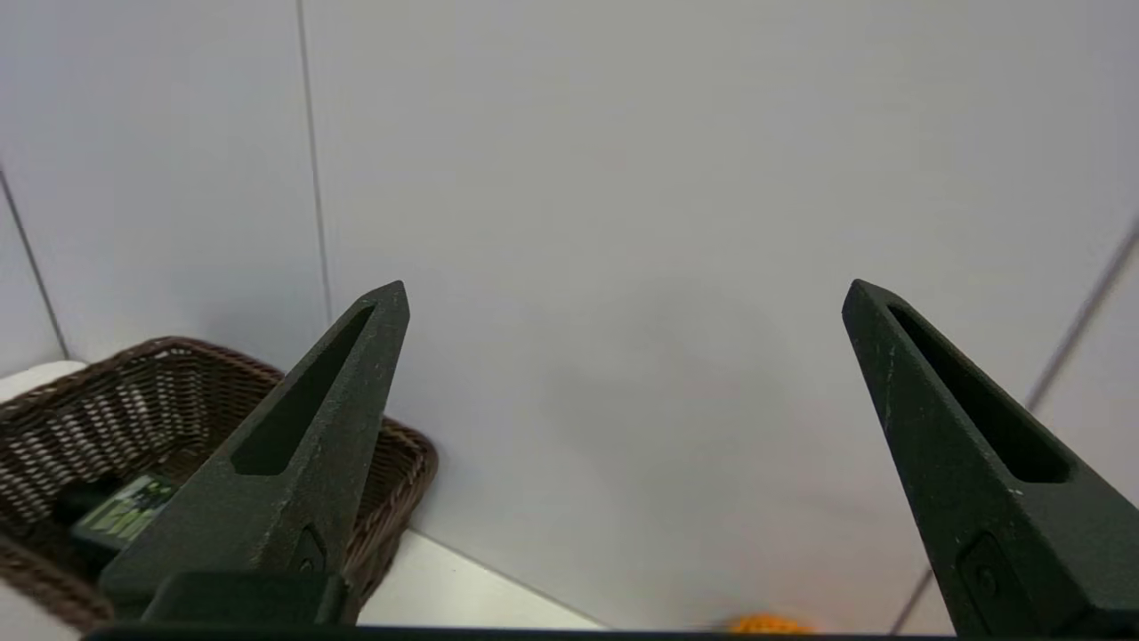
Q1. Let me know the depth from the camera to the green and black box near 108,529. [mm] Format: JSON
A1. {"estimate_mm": 389}

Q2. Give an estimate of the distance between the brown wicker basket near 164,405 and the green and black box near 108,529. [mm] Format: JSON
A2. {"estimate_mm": 134}

